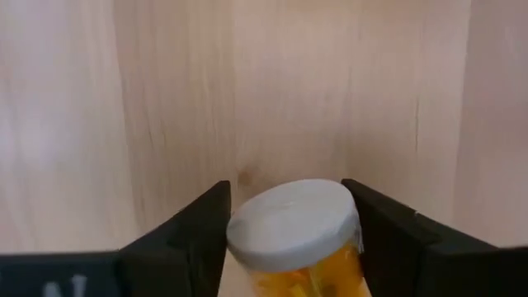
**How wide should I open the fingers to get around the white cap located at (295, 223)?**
1.6 in

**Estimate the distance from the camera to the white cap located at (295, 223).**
3.3 in

